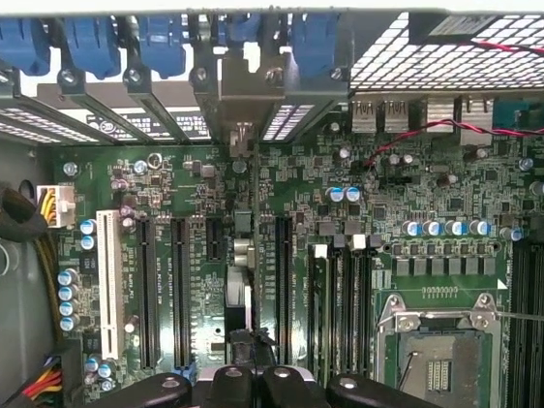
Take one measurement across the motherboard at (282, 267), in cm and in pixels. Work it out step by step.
Real size ≈ 28.7 cm
Edges: (60, 254), (536, 283)
Apparent size = sqrt((536 - 60)^2 + (283 - 254)^2) = 477 px
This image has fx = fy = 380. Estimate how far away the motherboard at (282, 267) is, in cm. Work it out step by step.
Depth = focal length * real size / apparent size = 380 * 28.7 / 477 = 22.9 cm
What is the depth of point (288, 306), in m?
0.229
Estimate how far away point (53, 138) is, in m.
0.196
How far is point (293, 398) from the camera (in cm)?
9.2
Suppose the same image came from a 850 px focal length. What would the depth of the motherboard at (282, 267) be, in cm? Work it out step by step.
Depth = focal length * real size / apparent size = 850 * 28.7 / 477 = 51.1 cm
